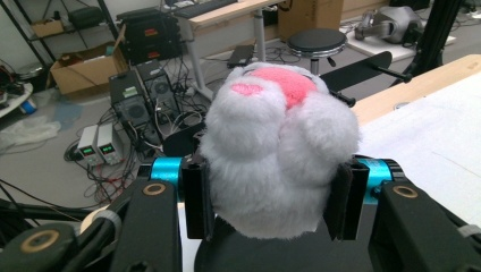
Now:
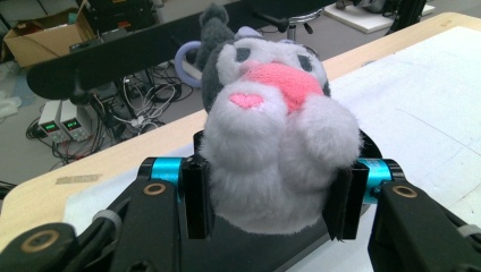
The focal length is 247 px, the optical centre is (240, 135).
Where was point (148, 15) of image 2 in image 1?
[175, 46]
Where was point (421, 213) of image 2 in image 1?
on the gripper
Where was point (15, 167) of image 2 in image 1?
[53, 187]
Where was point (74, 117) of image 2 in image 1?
[109, 142]
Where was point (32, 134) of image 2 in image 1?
[69, 156]
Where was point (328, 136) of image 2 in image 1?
moved
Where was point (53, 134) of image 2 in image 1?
[89, 157]
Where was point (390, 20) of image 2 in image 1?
[410, 51]
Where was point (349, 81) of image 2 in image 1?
[384, 123]
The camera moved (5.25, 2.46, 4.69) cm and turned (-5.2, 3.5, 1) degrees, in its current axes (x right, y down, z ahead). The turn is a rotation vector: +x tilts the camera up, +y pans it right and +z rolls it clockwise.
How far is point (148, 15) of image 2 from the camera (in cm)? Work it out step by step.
Same point in image 1: (175, 46)
Lens distortion: small
With the camera's turn undone = (175, 46) rotated by (5.2, -3.5, -1) degrees = (154, 19)
Disparity in x = 154 - 148 = 6 px, too small to triangulate
Depth by eye ≈ 237.2 cm
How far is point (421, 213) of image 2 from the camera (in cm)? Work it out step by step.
Same point in image 1: it moves with the camera, so can't triangulate
Depth by eye ≈ 6.3 cm
